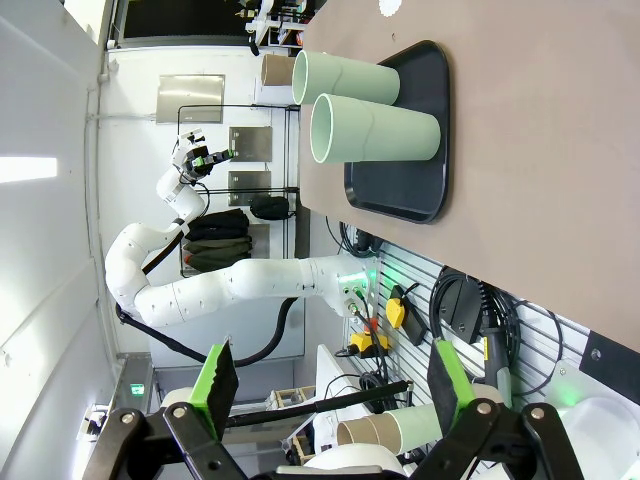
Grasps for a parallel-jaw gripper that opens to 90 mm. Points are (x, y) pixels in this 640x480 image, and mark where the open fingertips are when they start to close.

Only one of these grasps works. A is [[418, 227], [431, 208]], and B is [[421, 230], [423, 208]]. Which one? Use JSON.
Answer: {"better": "B", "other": "slips"}

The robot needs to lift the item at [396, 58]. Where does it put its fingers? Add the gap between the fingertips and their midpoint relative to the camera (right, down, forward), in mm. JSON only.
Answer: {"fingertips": [[424, 203], [425, 233]], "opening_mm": 44, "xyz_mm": [148, -43, 501]}

